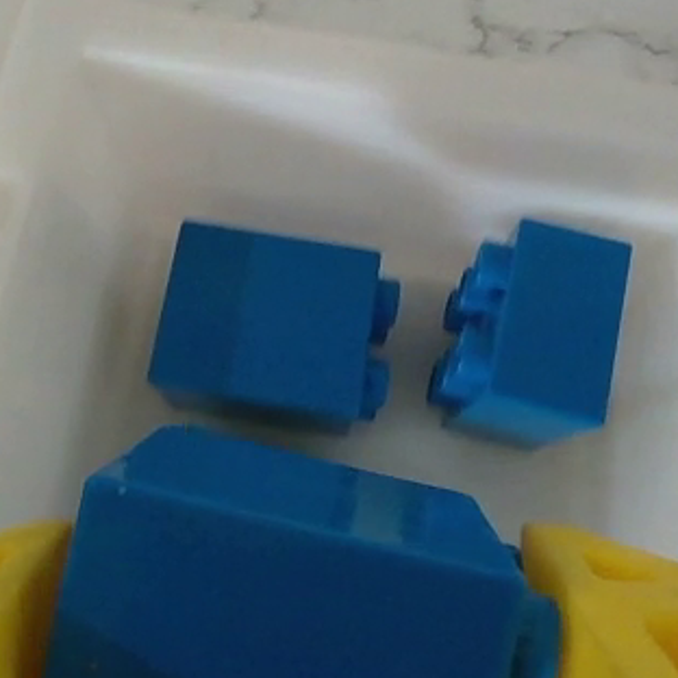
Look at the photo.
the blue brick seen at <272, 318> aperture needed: 0.039 metres.
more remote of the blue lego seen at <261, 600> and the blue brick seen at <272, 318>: The blue brick.
